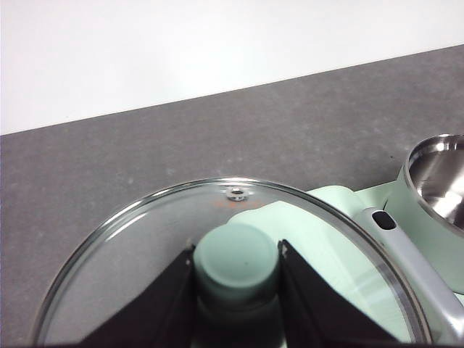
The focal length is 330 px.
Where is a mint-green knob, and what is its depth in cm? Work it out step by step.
Location: (235, 257)
Edge pixels: (235, 223), (235, 310)
Size in pixels = 310 − 223 = 87 px
Physical size ≈ 2.9 cm
Distance from the camera = focal length × physical size / size in pixels = 330 × 2.9 / 87 = 11.0 cm
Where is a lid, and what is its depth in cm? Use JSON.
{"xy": [123, 257], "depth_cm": 15.9}
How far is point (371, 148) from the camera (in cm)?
58.2
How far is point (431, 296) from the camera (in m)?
0.272
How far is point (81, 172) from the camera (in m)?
0.550
